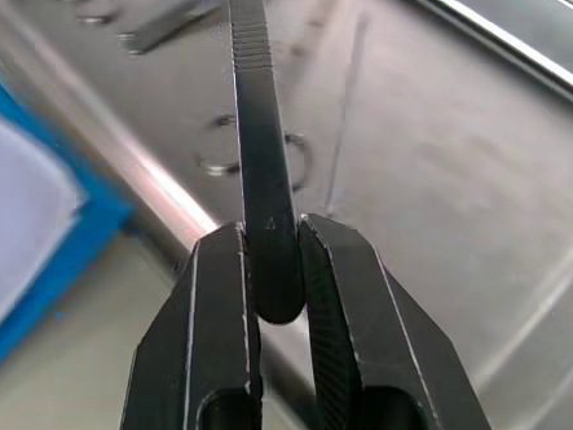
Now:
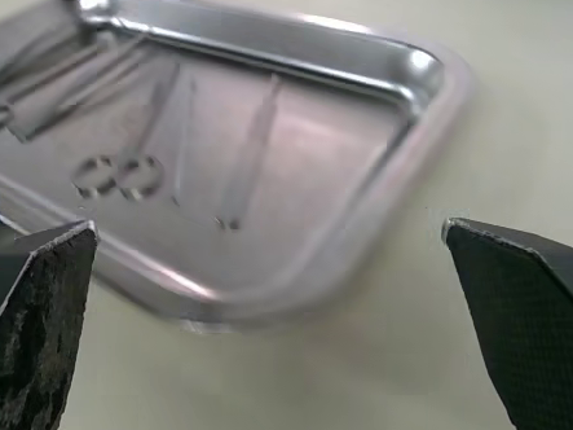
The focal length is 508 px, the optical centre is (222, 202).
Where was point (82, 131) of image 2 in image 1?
[210, 60]
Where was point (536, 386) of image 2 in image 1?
on the gripper
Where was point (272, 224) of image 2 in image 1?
[447, 292]
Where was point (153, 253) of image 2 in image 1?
hidden
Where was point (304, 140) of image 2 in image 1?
[497, 164]
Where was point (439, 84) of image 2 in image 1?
out of view
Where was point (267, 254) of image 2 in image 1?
hidden
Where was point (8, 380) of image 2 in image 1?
on the gripper
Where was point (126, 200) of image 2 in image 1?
hidden
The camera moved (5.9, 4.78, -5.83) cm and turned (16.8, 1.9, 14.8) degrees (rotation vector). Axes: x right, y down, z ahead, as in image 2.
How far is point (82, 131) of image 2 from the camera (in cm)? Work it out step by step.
Same point in image 1: (210, 60)
Lens distortion: small
Without the rotation = (210, 60) rotated by (-16.8, -1.9, -14.8) degrees = (178, 220)
Shift in x = 178 - 82 = 96 px
Pixels from centre = 178 - 222 = -44 px
Depth = (focal length * move right - pixels from centre * move ahead) / shift = (508 * 5.9 - (-44) * (-5.83)) / 96 = (2997.2 - 256.52) / 96 = 2740.68 / 96 = 28.5 cm
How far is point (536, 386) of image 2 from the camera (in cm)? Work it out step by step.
Same point in image 1: it moves with the camera, so can't triangulate
Depth: about 7.2 cm
